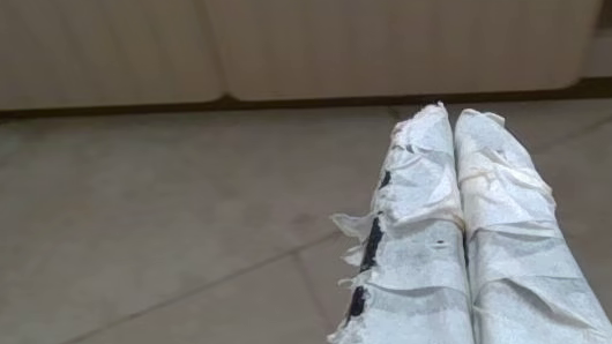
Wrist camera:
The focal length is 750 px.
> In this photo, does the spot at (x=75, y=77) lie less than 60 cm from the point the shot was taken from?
no
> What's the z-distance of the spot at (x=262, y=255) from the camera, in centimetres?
87.4 cm
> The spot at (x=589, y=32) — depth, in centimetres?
82.3 cm
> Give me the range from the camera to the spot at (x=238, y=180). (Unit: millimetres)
940 mm
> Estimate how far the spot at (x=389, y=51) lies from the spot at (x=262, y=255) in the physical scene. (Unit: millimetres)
277 mm
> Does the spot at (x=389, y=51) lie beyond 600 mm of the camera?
yes
